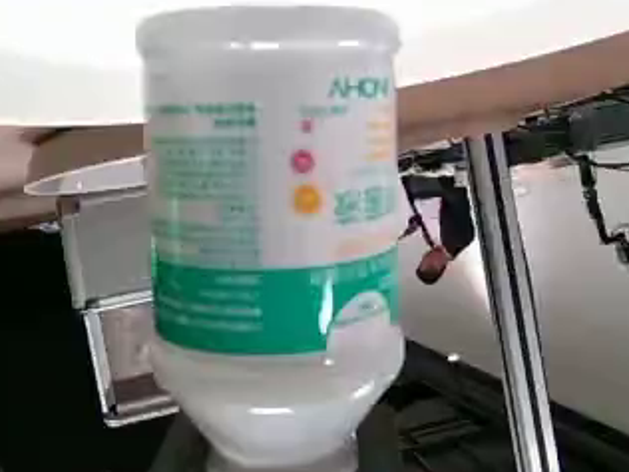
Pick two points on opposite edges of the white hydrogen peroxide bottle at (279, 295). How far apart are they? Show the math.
Physical span ≈ 4.0 cm
Endpoints: (155, 300), (394, 292)
Span in the image = √((394 − 155)² + (300 − 292)²) = 239 px
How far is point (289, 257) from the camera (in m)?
0.121
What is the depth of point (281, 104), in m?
0.119
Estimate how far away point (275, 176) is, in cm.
12.0
